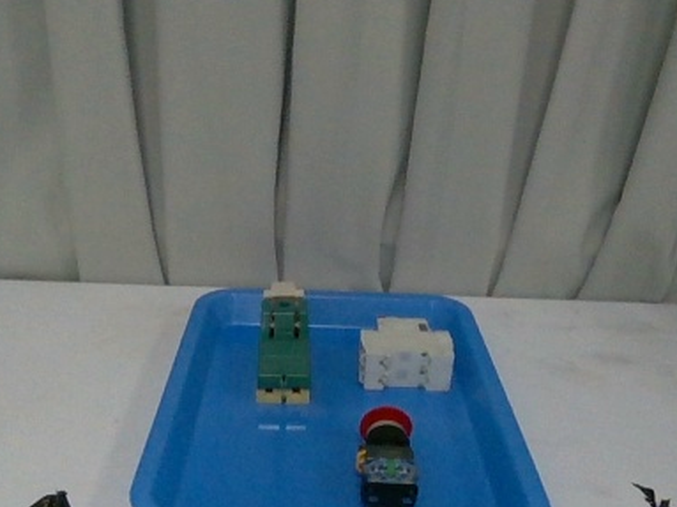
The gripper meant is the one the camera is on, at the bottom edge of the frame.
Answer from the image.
Along the approach direction, how far must the gripper still advance to reach the blue tray at pixel (237, 467)? Reply in plain English.
Answer:
In the pointing direction, the distance still to close between the jaws and the blue tray at pixel (237, 467) is 0.320 m.
Sideways, where's the blue tray at pixel (237, 467) compared to the fingertips? Reply in plain English.
Answer:
For the fingers to line up with the blue tray at pixel (237, 467), the hand should shift 0.043 m to the left.
